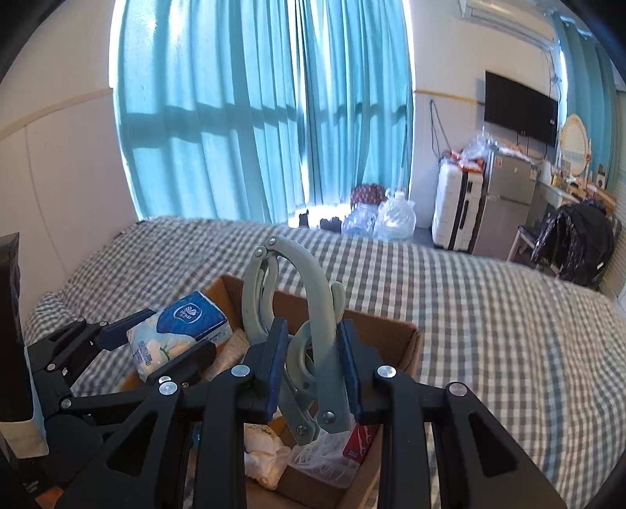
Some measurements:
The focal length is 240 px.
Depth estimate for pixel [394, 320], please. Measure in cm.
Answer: 19.8 centimeters
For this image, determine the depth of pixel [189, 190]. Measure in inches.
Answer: 38.0 inches
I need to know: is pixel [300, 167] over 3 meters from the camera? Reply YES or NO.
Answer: NO
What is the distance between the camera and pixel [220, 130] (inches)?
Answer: 40.2 inches
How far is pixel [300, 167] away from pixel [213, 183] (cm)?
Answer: 110.6 centimeters
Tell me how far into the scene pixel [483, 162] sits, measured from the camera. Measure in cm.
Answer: 125.3 centimeters
